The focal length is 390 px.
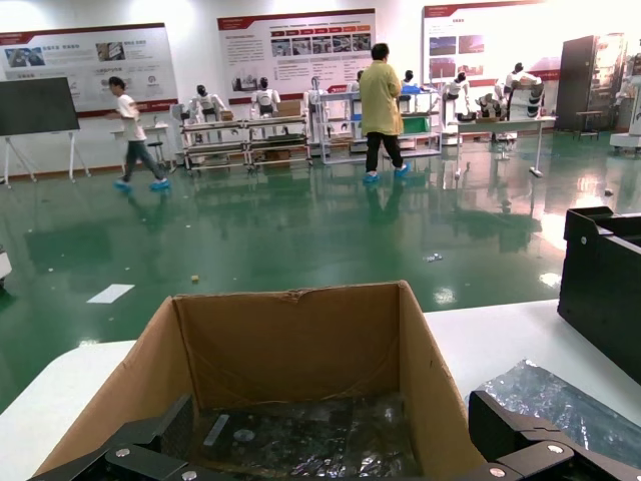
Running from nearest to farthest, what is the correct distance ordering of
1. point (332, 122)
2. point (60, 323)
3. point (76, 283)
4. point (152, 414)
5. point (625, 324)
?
1. point (152, 414)
2. point (625, 324)
3. point (60, 323)
4. point (76, 283)
5. point (332, 122)

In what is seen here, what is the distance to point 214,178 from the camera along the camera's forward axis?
582.3 centimetres

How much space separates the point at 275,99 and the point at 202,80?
4.033ft

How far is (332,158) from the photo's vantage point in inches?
252.92

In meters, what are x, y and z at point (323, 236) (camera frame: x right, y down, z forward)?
(0.042, -0.014, 3.249)

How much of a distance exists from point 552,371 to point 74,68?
7.35m

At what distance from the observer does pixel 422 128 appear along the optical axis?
20.077ft

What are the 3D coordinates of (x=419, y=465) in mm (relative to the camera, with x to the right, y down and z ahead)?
(89, 200, 343)

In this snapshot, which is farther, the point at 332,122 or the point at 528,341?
the point at 332,122

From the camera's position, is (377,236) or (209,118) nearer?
(377,236)

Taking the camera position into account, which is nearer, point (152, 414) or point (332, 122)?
point (152, 414)

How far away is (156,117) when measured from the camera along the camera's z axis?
6.41m

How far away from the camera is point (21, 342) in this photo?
2120mm

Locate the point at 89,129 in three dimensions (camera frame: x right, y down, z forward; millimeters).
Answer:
(-3657, -1745, 6241)

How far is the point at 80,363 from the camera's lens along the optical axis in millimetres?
559

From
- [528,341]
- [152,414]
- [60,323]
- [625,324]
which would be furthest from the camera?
[60,323]

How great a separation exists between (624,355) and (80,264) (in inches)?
135.77

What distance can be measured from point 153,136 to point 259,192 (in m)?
2.82

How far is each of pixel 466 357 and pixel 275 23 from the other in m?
7.06

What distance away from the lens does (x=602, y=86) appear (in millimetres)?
5825

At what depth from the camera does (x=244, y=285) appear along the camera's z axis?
2556 mm

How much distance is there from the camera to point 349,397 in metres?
0.43

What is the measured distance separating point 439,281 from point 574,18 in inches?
258.32
